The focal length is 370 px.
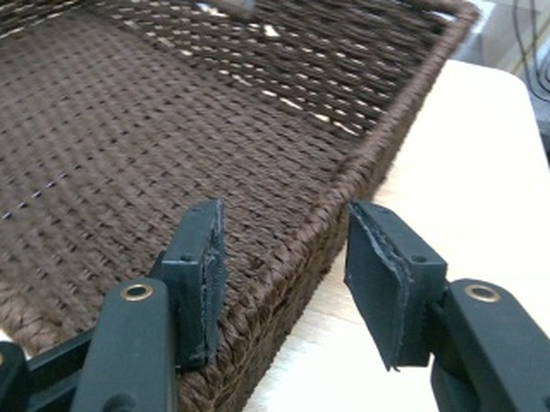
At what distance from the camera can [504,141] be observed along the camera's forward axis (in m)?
0.342

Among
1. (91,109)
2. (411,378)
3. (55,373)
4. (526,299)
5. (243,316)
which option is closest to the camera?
(55,373)

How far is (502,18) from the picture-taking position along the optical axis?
5.167 feet

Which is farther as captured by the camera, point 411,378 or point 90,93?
point 90,93

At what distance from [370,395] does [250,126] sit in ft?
0.662

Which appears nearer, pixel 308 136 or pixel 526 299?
pixel 526 299

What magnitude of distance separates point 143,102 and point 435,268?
28.5 centimetres

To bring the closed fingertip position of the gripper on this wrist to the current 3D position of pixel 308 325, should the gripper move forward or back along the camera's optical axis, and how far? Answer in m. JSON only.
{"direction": "forward", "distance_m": 0.104}

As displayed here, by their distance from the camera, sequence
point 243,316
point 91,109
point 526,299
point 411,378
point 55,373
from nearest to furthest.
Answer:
point 55,373 < point 243,316 < point 411,378 < point 526,299 < point 91,109

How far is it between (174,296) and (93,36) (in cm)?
36.7

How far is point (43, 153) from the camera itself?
0.258m

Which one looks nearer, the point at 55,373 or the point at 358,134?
the point at 55,373

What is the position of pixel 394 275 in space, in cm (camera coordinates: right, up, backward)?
(2.4, -1.4, -7.7)

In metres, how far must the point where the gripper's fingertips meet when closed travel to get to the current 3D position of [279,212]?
0.134

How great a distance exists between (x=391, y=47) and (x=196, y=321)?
0.236m

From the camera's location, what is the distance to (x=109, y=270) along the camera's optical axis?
8.19 inches

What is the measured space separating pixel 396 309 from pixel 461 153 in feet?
0.947

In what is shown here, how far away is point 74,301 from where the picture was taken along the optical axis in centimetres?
19.4

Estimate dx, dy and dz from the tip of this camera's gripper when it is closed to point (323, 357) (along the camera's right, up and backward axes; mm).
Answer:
(24, -77, -93)

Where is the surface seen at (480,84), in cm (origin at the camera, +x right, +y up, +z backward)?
(21.3, 12.6, -39.8)

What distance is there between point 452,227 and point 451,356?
0.747ft

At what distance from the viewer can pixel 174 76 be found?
1.068ft

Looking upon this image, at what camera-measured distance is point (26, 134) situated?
0.267 meters

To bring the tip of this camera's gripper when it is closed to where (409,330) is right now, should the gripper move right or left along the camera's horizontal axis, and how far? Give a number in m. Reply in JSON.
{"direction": "right", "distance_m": 0.024}

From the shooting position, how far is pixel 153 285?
0.226ft

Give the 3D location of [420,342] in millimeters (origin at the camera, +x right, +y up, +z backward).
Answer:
(29, -27, -76)

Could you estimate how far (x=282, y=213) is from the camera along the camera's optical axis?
9.68 inches
